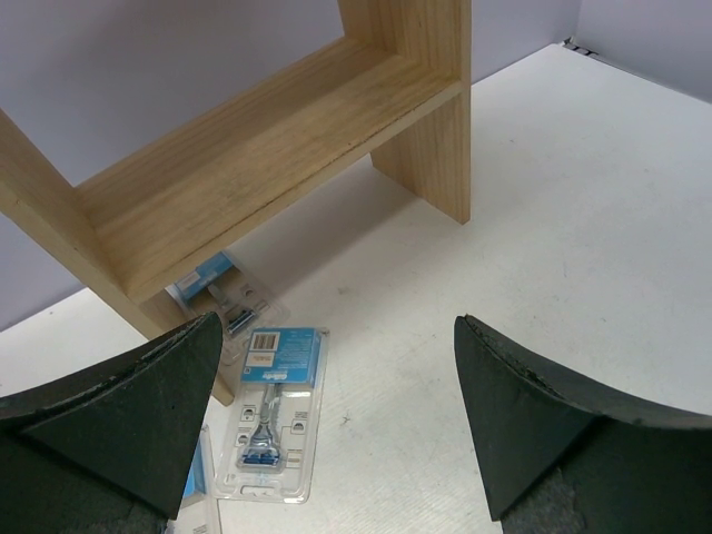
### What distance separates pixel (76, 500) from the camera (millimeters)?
72 millimeters.

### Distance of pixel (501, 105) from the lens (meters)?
0.75 meters.

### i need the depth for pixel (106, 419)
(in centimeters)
8 centimeters.

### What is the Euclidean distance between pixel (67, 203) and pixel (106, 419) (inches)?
15 inches.

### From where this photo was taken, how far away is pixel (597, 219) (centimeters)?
56 centimeters.

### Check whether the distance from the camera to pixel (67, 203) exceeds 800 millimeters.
Nope.

